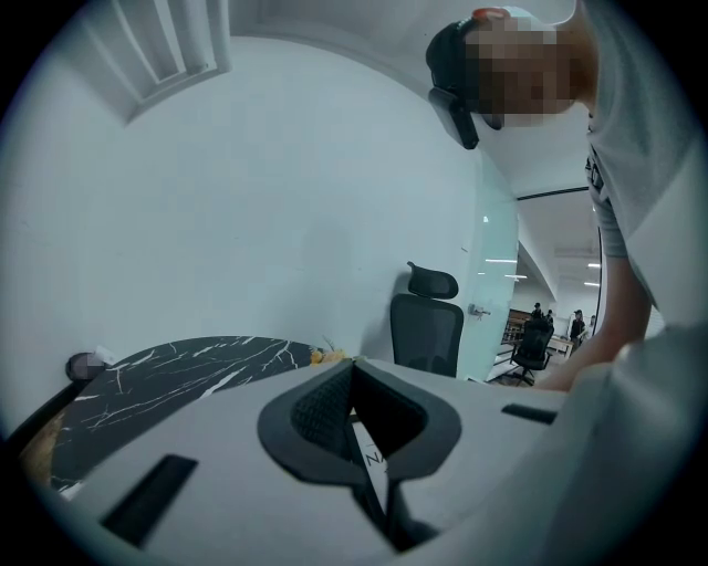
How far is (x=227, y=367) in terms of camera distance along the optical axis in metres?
0.35

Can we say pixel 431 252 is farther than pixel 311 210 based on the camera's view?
Yes

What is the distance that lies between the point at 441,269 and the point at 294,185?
0.96 metres

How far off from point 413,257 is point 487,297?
88.8 centimetres

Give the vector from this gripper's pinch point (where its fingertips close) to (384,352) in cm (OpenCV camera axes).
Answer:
(16.0, 34.8, 77.5)

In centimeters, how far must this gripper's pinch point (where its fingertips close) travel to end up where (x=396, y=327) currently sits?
59.0

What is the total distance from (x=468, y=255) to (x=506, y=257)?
642 mm

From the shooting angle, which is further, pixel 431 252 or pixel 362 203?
pixel 431 252

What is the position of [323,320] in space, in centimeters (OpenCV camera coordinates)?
(-14.2, 18.1, 74.6)

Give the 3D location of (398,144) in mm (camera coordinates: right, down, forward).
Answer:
(262, -811, 809)

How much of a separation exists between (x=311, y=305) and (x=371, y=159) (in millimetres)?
796

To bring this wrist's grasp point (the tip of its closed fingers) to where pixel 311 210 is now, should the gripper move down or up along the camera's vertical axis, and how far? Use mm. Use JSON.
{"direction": "up", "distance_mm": 361}

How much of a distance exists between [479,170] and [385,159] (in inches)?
41.51

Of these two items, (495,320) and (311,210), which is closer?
(311,210)

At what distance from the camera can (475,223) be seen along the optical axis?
1.10m

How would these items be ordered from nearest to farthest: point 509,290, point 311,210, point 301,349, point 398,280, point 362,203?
point 301,349
point 311,210
point 362,203
point 398,280
point 509,290

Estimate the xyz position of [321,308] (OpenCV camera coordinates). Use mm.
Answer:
(-150, 128, 739)

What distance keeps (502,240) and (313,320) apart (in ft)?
5.74

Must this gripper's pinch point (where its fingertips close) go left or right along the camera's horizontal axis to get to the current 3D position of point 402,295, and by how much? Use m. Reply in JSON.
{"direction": "right", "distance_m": 0.196}

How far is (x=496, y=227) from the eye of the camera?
1190 mm

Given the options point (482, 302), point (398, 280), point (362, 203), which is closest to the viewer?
point (362, 203)

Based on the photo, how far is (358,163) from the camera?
2.425 ft

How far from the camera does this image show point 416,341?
70.6 centimetres

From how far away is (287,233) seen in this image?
0.66 meters

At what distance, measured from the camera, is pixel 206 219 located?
0.52 meters

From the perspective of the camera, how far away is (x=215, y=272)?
0.56 metres

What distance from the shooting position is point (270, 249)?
640 mm
